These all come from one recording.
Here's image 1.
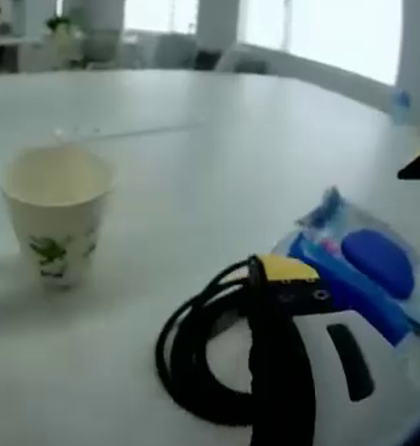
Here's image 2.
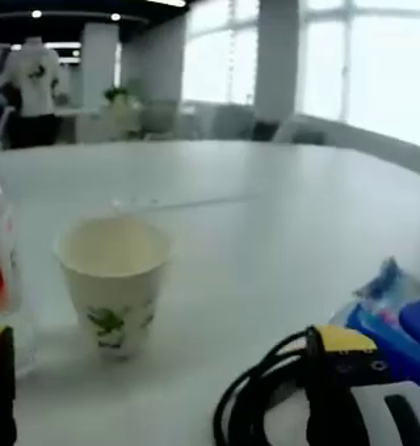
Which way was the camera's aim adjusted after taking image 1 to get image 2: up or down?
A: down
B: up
B

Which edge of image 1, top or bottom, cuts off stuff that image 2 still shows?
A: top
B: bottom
A

